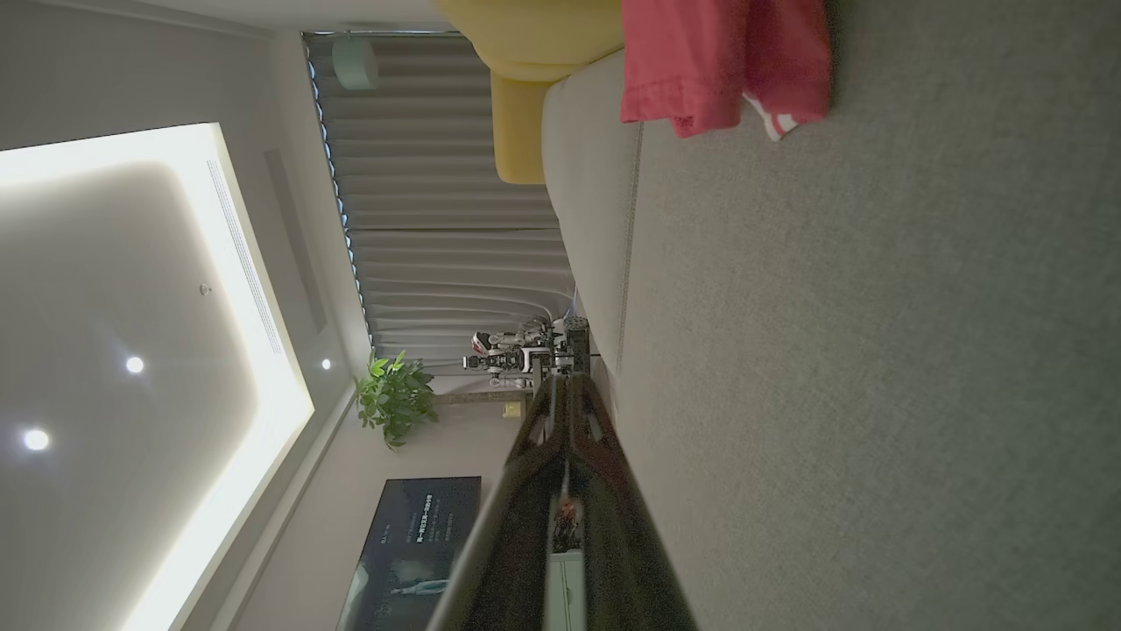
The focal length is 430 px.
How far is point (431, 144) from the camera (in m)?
3.498
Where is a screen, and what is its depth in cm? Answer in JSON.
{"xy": [412, 542], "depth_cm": 289.7}
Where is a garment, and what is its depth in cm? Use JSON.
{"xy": [723, 60], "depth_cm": 14.9}
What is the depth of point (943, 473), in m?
0.129
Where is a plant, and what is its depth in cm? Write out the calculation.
Position in the image: (399, 399)
Edges: (361, 421), (426, 373)
Size in pixels = √((426 − 361)² + (421 − 373)²) = 81 px
Real size ≈ 68.4 cm
Depth = focal length × real size / size in pixels = 430 × 68.4 / 81 = 363.1 cm
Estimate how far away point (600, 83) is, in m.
0.784
